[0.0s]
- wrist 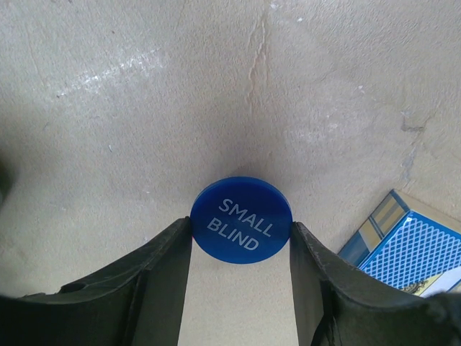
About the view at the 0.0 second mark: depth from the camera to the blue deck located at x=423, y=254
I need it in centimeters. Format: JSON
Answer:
{"estimate_cm": 16.0}
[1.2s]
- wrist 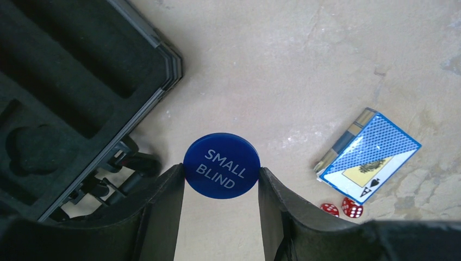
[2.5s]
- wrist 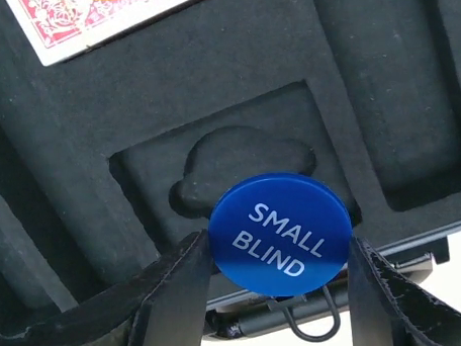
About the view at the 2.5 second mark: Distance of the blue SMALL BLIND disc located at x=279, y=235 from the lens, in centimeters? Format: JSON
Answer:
{"estimate_cm": 14.3}
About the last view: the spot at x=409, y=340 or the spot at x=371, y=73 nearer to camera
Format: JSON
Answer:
{"estimate": "spot at x=409, y=340"}
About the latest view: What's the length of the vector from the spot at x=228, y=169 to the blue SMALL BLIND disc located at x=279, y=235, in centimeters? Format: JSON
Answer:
{"estimate_cm": 6.8}
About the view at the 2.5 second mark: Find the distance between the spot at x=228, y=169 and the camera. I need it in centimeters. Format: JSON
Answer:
{"estimate_cm": 20.6}
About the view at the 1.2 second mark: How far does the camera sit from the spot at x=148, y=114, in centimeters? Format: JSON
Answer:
{"estimate_cm": 25.5}
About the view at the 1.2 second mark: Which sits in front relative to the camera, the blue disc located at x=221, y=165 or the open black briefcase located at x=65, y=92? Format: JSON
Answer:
{"estimate": "blue disc"}
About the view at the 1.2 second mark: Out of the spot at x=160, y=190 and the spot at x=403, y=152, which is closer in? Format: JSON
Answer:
{"estimate": "spot at x=160, y=190"}
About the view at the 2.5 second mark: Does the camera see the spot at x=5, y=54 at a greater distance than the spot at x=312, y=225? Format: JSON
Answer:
{"estimate": true}
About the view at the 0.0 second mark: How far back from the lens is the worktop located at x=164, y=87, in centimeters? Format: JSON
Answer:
{"estimate_cm": 14.0}
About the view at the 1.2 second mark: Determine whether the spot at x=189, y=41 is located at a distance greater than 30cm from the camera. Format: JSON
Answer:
{"estimate": false}
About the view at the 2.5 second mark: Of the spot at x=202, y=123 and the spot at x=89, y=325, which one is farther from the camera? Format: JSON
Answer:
{"estimate": "spot at x=202, y=123"}
